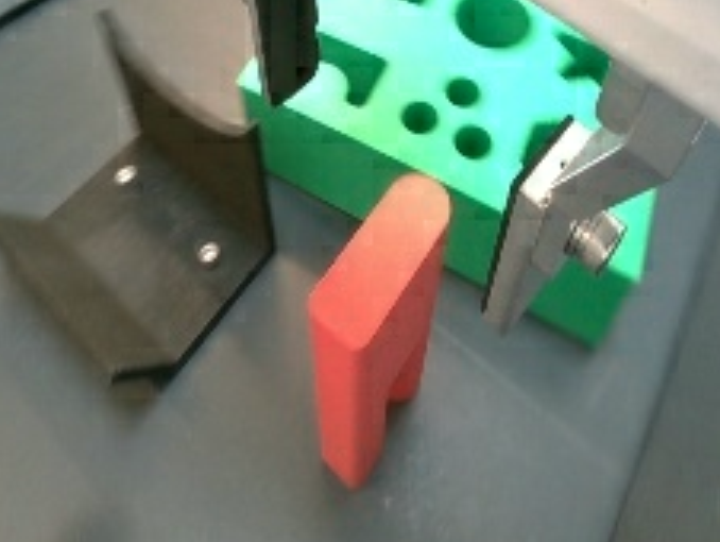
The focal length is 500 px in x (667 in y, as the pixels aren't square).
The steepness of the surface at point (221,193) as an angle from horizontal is 90 deg.
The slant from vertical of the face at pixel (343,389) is 0 deg.
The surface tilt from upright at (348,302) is 89 deg.
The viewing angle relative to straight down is 36 deg.
